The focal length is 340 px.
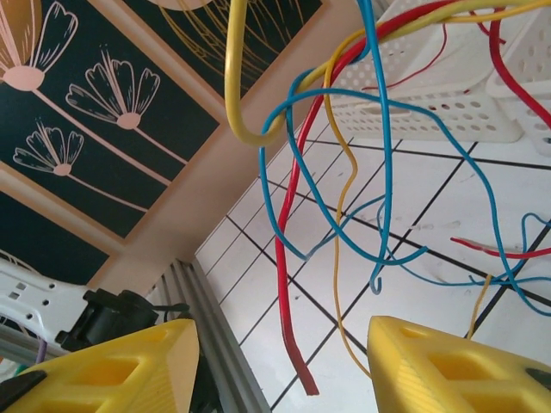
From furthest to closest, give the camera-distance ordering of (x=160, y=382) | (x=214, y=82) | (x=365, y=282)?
(x=214, y=82)
(x=365, y=282)
(x=160, y=382)

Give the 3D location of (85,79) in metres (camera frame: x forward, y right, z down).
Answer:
(0.599, -0.337, -0.232)

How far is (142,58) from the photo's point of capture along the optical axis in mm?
626

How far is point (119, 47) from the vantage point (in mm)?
608

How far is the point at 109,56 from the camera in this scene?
0.605 metres

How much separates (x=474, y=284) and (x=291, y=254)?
22.5 cm

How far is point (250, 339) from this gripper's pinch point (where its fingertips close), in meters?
0.319

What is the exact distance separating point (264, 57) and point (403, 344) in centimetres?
73.1

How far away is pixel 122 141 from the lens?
643 mm

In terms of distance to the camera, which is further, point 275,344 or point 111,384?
point 275,344

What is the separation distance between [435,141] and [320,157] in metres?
0.199

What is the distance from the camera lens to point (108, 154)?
0.638 meters

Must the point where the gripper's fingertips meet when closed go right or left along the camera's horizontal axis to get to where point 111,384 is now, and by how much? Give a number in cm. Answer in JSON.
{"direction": "left", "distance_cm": 3.6}

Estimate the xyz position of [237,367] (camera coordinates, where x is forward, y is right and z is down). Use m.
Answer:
(0.375, -0.042, 0.175)

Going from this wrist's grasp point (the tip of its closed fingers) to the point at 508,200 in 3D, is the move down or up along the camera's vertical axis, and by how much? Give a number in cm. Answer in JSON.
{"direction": "up", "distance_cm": 4.2}

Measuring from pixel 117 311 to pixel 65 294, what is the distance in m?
0.059

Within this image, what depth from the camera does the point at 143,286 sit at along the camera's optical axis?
0.719 meters

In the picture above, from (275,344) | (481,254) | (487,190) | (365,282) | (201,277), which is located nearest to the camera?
(481,254)

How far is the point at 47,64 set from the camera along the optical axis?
0.573 meters

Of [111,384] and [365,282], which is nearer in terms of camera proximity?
[111,384]

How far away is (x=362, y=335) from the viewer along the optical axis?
28.7 cm

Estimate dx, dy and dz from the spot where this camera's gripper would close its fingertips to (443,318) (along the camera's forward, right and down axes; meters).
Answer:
(0.154, 0.121, 0.045)

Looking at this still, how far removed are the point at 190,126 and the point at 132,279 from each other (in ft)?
1.115

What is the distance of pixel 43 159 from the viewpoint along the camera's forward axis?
600 mm

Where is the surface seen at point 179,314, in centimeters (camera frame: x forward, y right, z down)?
(53.6, -15.1, 16.5)

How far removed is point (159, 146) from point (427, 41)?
50.4 cm
